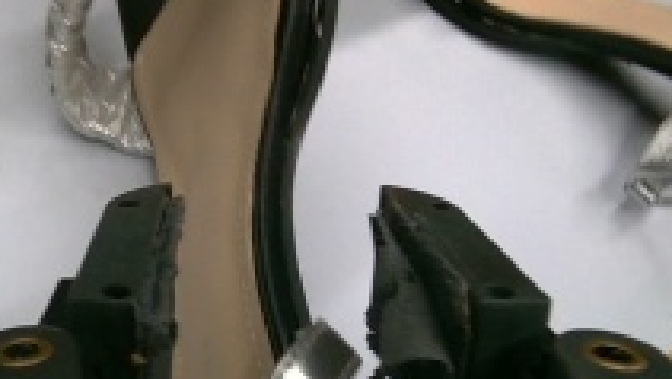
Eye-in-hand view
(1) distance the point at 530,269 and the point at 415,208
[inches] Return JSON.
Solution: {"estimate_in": 6.3}
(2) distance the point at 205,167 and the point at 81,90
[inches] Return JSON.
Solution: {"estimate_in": 2.2}
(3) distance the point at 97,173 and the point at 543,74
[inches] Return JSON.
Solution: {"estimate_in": 8.3}
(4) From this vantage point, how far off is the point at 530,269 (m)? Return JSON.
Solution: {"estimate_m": 0.251}
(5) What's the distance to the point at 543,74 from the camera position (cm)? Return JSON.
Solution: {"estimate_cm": 33.1}
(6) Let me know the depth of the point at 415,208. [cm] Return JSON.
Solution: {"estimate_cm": 10.4}
